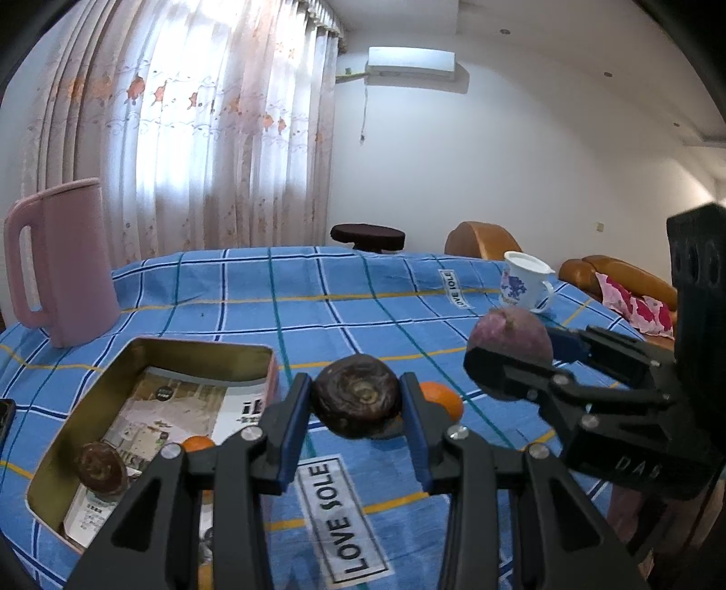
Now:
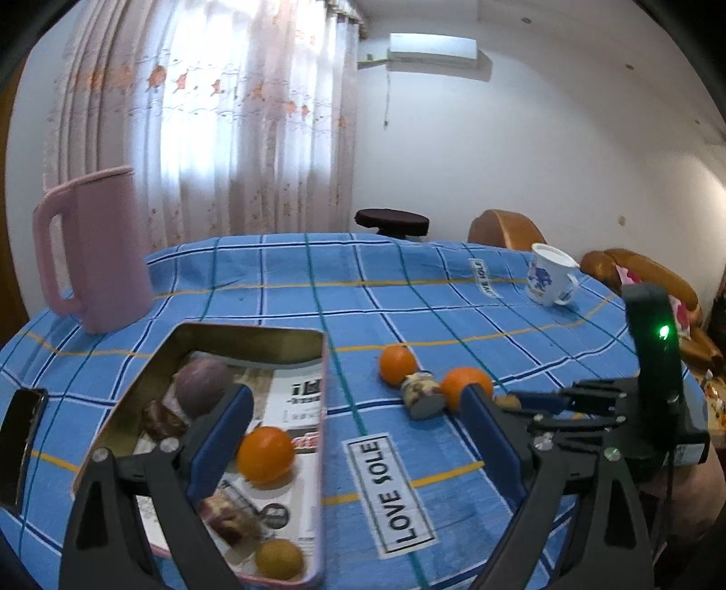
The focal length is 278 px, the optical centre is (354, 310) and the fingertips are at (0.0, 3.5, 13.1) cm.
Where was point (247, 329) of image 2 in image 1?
[202, 345]
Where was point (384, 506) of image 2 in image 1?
[332, 533]
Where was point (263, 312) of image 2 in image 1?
[222, 328]
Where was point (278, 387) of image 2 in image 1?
[229, 405]
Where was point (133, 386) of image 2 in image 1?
[83, 402]
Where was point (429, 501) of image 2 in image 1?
[383, 529]
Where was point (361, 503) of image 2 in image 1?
[307, 530]
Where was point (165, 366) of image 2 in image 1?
[120, 381]
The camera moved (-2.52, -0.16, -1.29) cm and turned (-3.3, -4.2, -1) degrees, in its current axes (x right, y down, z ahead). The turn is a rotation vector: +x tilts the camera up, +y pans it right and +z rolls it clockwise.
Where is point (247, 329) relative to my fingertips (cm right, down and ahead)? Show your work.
In image 1: (202, 345)
Lens distortion: too large to triangulate
Estimated depth: about 23.6 cm
Right of the camera: about -9.6 cm
Down from the camera: about 1.7 cm
Offset = (right, down, depth) - fingertips = (-9.6, 1.7, 23.6) - (0.0, 3.5, 13.1) = (-9.6, -1.8, 10.5) cm
Between the fingers? no
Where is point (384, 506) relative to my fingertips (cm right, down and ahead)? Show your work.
In image 1: (332, 533)
Lens distortion: too large to triangulate
Estimated depth: about 14.6 cm
Right of the camera: about 1.9 cm
Down from the camera: about 12.6 cm
Offset = (right, down, depth) - fingertips = (1.9, 12.6, 14.6) - (0.0, 3.5, 13.1) = (1.9, 9.1, 1.5) cm
Between the fingers? no
